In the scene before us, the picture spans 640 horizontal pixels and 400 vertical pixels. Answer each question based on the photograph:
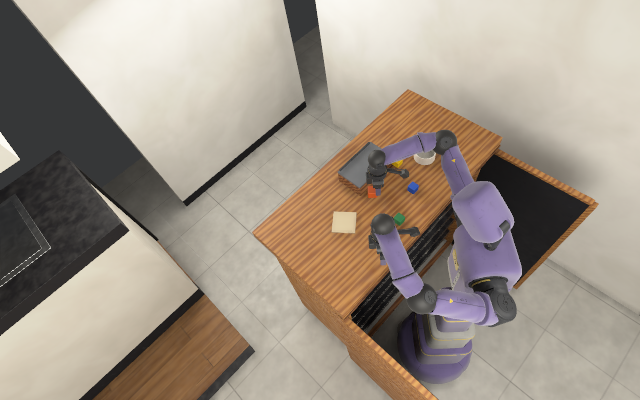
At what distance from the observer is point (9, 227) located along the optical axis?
1819 millimetres

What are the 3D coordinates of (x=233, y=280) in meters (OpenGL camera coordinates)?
(-0.642, -0.597, -2.815)

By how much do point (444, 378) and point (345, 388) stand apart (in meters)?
0.602

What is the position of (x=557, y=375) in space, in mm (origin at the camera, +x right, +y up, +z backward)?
(1402, -1036, -2239)

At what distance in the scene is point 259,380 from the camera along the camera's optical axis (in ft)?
7.981

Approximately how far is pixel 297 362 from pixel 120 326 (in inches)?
43.66

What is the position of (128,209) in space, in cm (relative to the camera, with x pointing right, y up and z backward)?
(-165.7, -8.2, -328.3)

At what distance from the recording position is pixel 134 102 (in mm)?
2365

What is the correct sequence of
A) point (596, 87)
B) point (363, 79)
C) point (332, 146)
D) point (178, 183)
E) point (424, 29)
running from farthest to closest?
point (332, 146), point (178, 183), point (363, 79), point (424, 29), point (596, 87)

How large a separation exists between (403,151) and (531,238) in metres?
1.224

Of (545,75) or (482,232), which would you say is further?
(545,75)

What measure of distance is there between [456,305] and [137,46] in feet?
7.154

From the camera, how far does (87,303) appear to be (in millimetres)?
1987

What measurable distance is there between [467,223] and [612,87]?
109.4 centimetres

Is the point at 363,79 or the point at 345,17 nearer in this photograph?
the point at 345,17

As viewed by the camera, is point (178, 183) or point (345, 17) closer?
point (345, 17)

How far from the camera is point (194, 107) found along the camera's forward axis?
106.87 inches

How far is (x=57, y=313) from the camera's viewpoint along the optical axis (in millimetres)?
1879

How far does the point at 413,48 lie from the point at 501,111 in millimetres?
607

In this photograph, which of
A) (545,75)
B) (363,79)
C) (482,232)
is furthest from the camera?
(363,79)

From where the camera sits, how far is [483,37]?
71.61 inches

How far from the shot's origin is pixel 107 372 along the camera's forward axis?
2.446m

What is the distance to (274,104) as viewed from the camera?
10.860 ft
